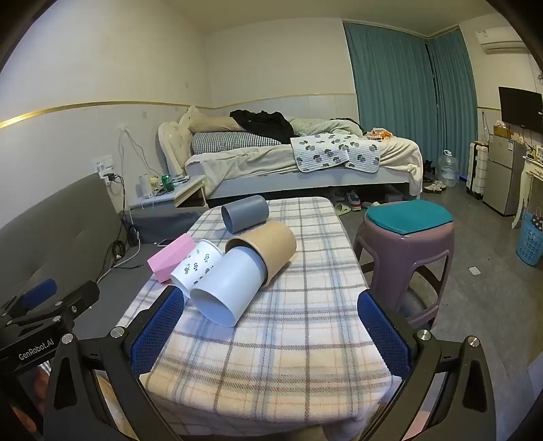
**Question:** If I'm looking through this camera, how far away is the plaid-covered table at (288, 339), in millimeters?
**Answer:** 224 mm

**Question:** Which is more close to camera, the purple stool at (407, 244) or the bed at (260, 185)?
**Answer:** the purple stool

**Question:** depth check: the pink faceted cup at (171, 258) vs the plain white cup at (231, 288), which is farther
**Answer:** the pink faceted cup

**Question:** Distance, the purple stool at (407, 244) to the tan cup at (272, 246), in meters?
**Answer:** 0.384 m

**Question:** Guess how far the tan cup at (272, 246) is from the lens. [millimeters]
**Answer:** 300 mm

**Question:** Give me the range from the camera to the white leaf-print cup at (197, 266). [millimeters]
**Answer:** 297 mm

